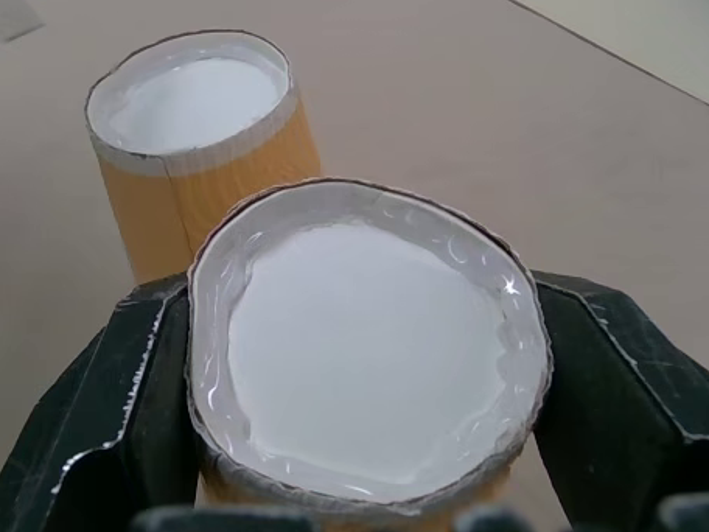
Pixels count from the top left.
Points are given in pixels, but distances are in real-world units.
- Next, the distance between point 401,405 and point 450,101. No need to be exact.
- Roughly 23 cm in a straight line.
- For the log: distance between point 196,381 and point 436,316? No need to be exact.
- Looks like 3 cm.
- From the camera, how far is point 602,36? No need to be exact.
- Approximately 31 cm.
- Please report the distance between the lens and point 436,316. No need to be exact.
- Somewhere near 9 cm.
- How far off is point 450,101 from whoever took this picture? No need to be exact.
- 28 cm, roughly.
